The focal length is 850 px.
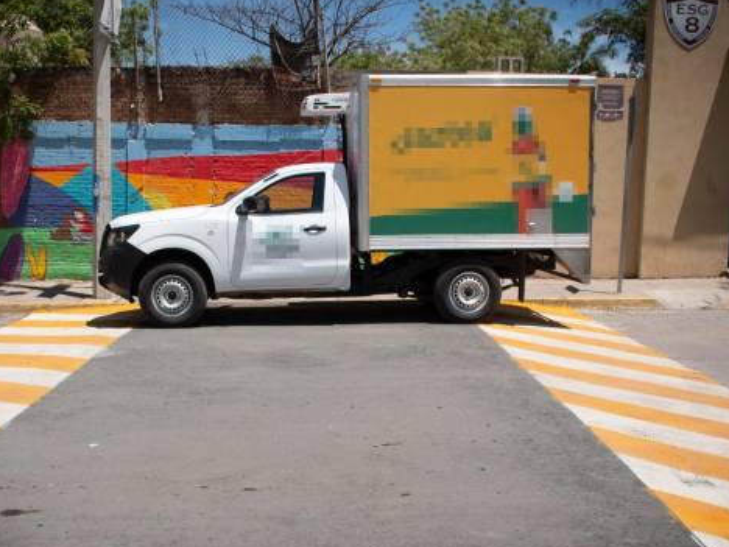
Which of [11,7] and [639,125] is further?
[639,125]

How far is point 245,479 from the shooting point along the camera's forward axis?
203 inches

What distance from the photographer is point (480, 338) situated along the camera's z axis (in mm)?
9729

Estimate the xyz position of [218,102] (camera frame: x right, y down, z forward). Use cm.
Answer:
(-253, -297, 1465)

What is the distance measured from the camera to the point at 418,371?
8.05 metres

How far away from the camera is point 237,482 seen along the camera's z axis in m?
5.11

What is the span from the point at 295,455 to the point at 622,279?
10.3 metres

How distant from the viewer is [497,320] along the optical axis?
11.1 meters

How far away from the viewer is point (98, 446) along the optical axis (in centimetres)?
576

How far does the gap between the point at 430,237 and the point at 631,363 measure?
278 centimetres

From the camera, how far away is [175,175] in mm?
14507

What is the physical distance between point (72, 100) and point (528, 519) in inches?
474

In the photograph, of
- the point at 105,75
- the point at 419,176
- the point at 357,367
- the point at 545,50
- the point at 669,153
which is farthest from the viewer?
the point at 545,50

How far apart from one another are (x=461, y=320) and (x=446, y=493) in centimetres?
569

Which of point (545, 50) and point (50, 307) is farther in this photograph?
point (545, 50)

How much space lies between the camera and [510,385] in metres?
7.62

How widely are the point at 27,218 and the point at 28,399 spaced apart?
317 inches

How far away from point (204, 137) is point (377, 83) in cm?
532

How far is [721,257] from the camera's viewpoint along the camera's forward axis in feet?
50.3

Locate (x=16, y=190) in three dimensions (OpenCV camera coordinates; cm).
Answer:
(-594, -141, 1415)

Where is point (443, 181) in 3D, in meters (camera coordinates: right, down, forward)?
(0.93, -1.10, 10.37)

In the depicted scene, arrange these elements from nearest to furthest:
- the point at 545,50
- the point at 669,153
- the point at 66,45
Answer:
the point at 669,153, the point at 66,45, the point at 545,50

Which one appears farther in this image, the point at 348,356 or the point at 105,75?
the point at 105,75
